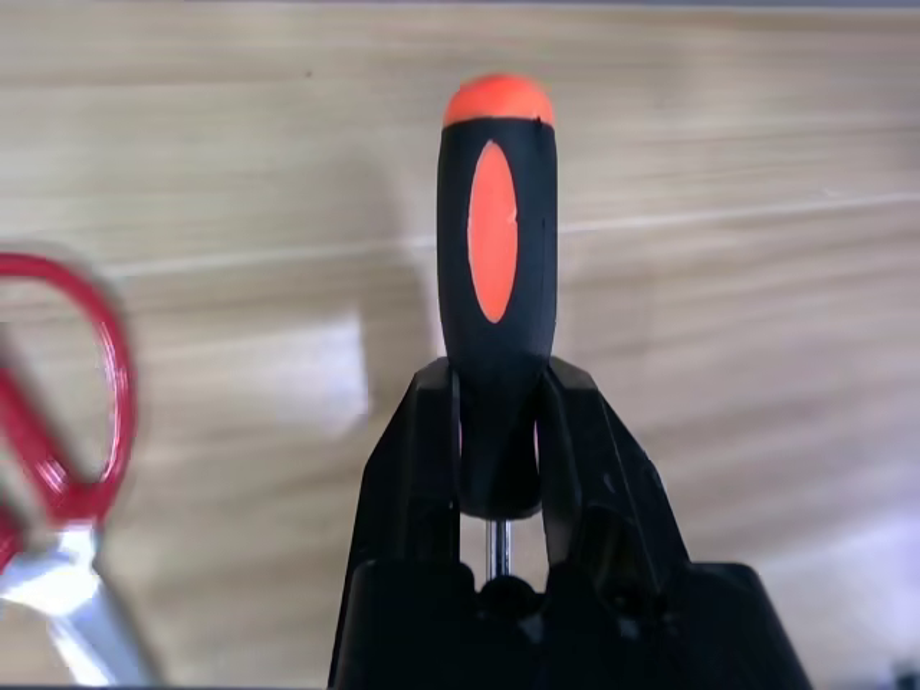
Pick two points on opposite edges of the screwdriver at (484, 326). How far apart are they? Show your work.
Real size ~ 2.3 cm
Endpoints: (443, 326), (554, 326)
Size in pixels = 554 - 443 = 111 px
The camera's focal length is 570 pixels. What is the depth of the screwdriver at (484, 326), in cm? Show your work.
Depth = focal length * real size / size in pixels = 570 * 2.3 / 111 = 11.8 cm
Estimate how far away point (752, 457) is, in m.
0.22
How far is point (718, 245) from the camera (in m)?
0.23
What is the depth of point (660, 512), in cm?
8.2
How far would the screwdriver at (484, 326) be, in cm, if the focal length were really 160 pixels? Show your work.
Depth = focal length * real size / size in pixels = 160 * 2.3 / 111 = 3.3 cm
